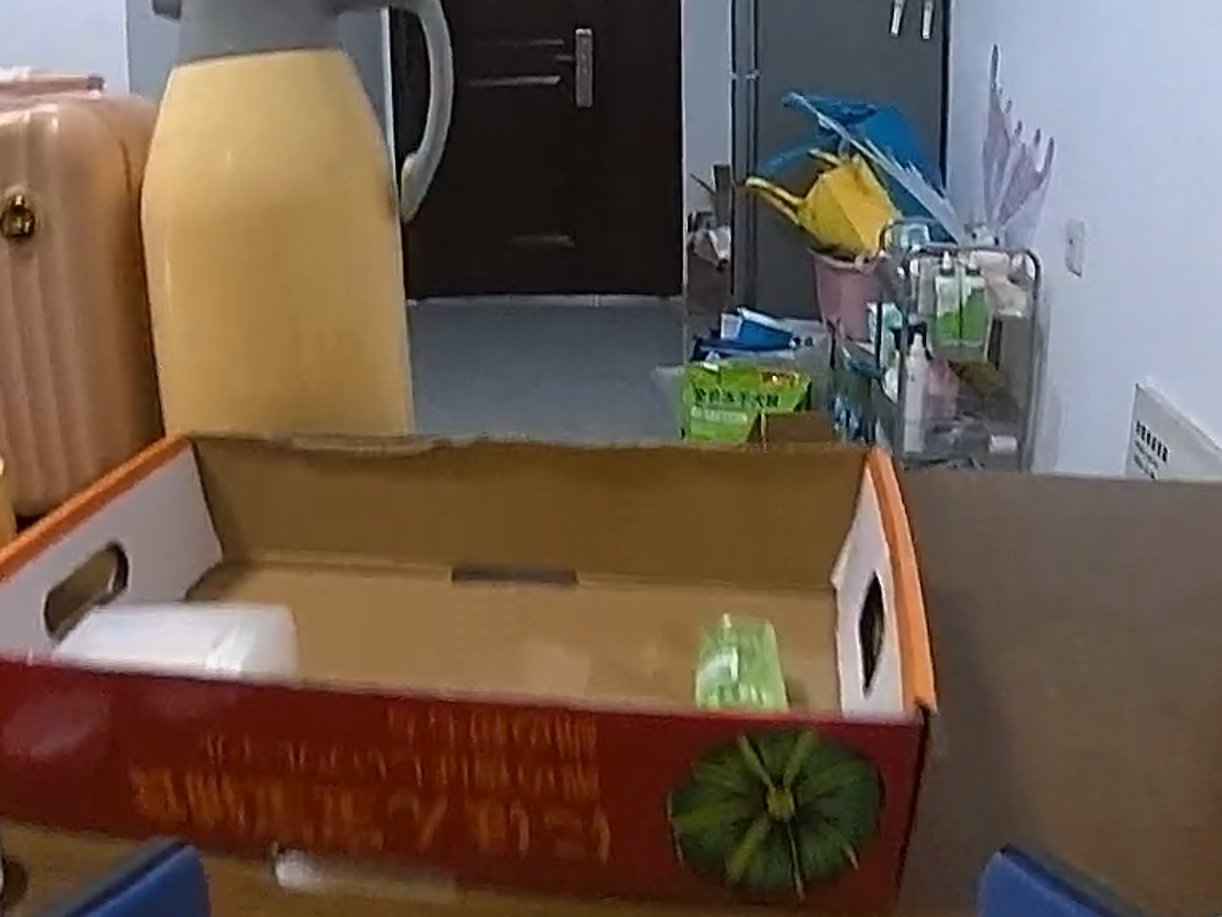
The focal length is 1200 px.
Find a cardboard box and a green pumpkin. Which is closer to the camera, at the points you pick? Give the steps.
Cardboard box: pixel (501, 612), depth ≈ 51.9 cm
Green pumpkin: pixel (768, 813), depth ≈ 31.5 cm
Depths: 31.5 < 51.9
Closer: green pumpkin
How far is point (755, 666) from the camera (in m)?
0.41
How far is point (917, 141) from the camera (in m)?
2.58
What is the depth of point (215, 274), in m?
0.56
